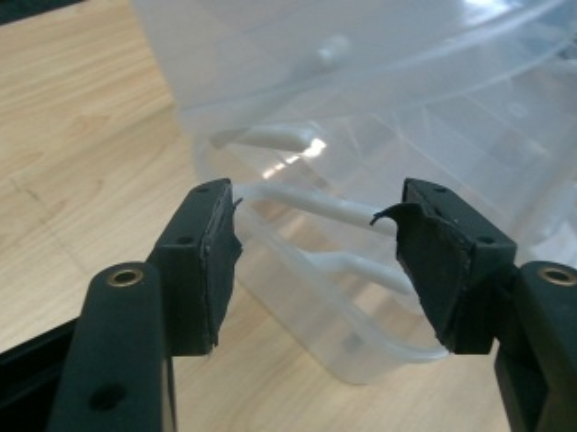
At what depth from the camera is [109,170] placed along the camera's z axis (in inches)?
13.26

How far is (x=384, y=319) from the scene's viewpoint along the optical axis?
0.975 ft

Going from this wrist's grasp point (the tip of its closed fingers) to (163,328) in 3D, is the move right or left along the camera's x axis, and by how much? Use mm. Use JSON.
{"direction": "left", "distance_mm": 26}

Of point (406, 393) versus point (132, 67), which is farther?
point (132, 67)

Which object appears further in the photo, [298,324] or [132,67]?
[132,67]

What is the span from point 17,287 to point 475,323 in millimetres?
298

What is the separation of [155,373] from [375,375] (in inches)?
9.81

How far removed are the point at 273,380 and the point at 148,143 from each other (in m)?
0.234

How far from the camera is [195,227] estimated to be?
0.087 metres

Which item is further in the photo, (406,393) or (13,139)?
(13,139)

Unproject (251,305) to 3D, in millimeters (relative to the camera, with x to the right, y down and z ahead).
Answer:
(-27, 66, 289)

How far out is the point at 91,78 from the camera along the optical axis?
395 mm

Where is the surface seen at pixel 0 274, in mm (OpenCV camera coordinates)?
(-204, 42, 276)

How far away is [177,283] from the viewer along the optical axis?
3.21 inches

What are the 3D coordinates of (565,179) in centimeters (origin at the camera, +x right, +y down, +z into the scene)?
(19.3, -2.6, 27.0)

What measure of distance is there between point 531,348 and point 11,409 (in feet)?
0.292

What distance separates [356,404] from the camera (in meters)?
0.262

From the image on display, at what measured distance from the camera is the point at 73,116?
36.5 centimetres

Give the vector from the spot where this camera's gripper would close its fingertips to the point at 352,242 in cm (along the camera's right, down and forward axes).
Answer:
(4.8, 2.6, 22.0)

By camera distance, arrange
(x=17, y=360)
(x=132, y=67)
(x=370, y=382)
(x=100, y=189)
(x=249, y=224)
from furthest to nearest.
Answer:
(x=132, y=67) > (x=100, y=189) > (x=370, y=382) > (x=249, y=224) > (x=17, y=360)

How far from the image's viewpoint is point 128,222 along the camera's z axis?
1.025 ft

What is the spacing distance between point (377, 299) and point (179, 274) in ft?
0.816

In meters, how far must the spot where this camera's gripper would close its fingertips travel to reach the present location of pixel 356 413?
0.207

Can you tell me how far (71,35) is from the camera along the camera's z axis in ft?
1.403

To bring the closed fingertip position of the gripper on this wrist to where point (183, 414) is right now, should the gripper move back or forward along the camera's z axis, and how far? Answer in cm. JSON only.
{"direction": "forward", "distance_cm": 13.7}

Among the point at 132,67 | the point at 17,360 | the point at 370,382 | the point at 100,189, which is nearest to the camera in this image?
the point at 17,360

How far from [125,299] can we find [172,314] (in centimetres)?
1.7
